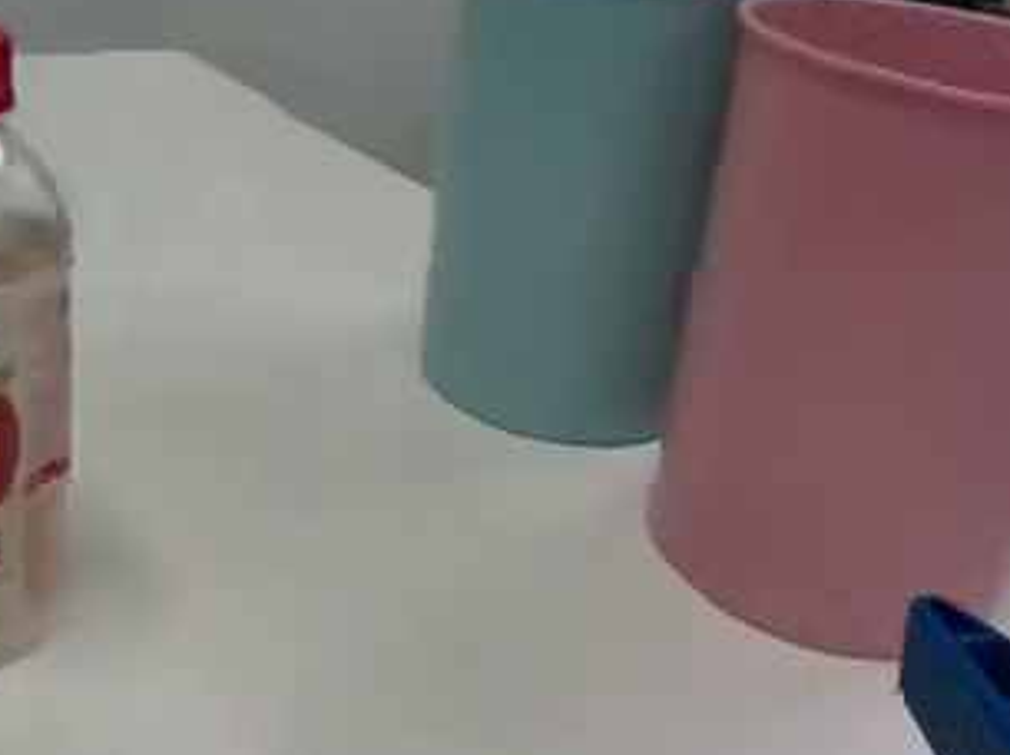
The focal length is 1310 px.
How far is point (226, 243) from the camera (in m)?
0.78
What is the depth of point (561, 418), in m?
0.61
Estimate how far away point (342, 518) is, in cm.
53.6
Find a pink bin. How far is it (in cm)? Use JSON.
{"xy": [905, 283], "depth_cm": 43.2}
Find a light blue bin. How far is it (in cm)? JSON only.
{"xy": [577, 150], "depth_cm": 55.6}
